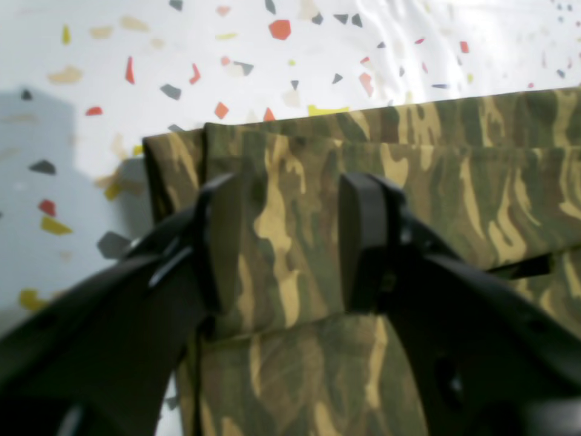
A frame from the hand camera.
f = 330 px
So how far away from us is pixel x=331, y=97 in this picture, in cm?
20.5 cm
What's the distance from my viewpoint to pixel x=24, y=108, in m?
0.158 m
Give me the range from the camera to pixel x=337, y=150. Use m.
0.197 m
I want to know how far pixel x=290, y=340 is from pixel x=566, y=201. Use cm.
25.4 cm
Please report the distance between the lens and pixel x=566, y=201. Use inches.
10.4 in
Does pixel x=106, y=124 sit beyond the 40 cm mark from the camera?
no
